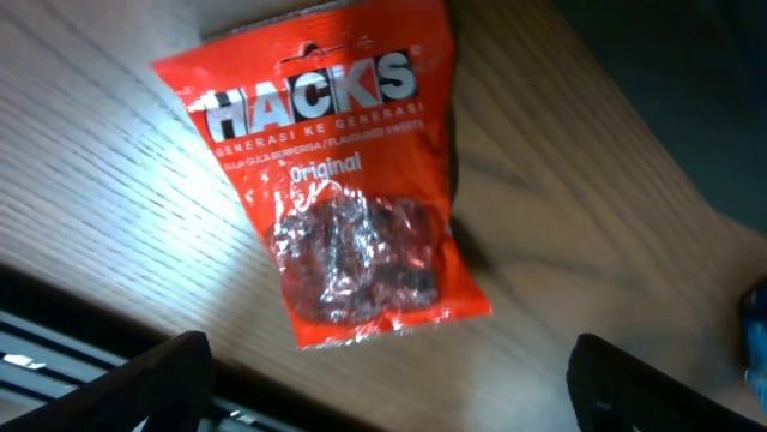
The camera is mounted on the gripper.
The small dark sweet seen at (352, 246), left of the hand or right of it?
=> For the small dark sweet seen at (352, 246), it's left.
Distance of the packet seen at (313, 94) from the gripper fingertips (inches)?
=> roughly 4.0 in
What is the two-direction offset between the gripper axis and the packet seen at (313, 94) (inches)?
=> Aligning the claw with the packet seen at (313, 94) in the tool frame takes 1.1 in to the left and 1.9 in up.
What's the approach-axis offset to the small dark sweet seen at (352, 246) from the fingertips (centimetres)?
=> Looks like 7.9 cm.
